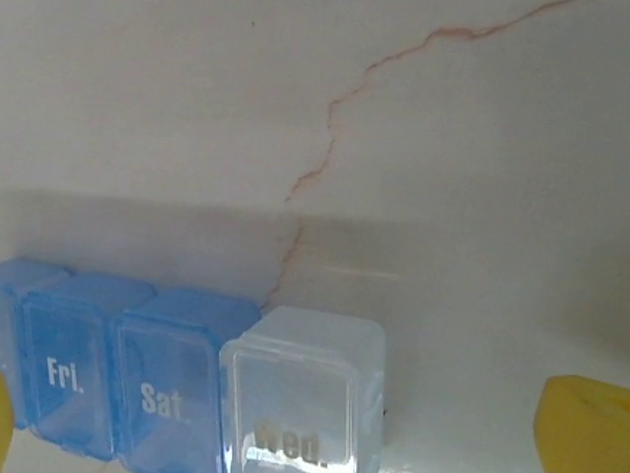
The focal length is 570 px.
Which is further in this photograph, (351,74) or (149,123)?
(149,123)

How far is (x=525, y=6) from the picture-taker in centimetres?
9.7

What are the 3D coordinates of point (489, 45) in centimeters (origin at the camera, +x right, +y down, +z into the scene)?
(3.1, -3.4, 10.1)

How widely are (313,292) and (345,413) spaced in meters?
0.029

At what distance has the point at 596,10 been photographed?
0.094 meters

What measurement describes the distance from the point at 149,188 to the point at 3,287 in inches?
1.70

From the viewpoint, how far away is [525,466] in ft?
0.389

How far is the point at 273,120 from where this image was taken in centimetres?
11.9

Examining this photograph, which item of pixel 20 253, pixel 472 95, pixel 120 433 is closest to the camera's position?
pixel 472 95

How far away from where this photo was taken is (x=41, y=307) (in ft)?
0.419

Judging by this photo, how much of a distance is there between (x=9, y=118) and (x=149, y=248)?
0.056m

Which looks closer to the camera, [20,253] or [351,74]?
[351,74]

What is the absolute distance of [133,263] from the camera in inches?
5.64

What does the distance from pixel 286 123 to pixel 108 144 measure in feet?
0.161

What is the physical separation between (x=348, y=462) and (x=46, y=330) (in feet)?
0.243

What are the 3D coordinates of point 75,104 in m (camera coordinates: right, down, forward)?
(-0.061, -0.034, 0.138)

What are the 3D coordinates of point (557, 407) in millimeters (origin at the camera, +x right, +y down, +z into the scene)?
(38, 27, 94)

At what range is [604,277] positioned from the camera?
0.104 metres

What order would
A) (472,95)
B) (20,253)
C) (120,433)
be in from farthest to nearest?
(20,253) → (120,433) → (472,95)

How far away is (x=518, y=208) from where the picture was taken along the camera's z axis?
0.106 m

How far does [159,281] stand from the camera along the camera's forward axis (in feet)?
0.464

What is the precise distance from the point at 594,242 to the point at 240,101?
0.074 meters
